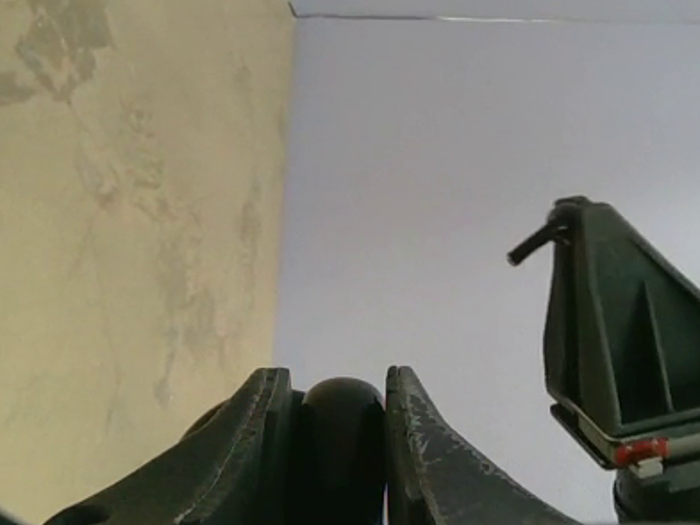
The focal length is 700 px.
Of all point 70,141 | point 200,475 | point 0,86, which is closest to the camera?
point 200,475

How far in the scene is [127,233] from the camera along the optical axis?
406 millimetres

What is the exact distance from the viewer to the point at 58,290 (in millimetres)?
329

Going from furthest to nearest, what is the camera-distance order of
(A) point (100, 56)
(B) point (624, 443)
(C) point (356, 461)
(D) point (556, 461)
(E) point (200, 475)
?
(D) point (556, 461) → (A) point (100, 56) → (B) point (624, 443) → (C) point (356, 461) → (E) point (200, 475)

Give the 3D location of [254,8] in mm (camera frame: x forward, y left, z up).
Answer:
(685, 93, 250)

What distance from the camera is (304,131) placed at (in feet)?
2.943

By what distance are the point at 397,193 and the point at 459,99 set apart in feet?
0.496

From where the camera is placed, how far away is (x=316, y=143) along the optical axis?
89.3 centimetres

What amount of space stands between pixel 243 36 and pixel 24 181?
387 mm

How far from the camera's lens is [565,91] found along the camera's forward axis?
0.888 metres

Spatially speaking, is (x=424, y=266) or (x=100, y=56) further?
(x=424, y=266)

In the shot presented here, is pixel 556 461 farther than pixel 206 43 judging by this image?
Yes

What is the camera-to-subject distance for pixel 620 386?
249 millimetres

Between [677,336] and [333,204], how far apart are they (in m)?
0.650

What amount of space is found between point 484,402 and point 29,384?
61.0 centimetres

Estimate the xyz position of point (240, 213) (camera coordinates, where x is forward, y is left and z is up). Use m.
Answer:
(0.659, 0.103, 0.046)

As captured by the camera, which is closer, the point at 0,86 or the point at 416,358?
the point at 0,86

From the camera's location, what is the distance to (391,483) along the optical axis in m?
0.112

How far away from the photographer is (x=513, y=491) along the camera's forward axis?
0.082 metres

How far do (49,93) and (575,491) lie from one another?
2.357 feet

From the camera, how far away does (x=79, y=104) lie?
341 millimetres

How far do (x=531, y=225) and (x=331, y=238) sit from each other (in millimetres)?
249

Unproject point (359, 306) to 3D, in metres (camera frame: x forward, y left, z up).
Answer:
(0.852, -0.013, -0.054)
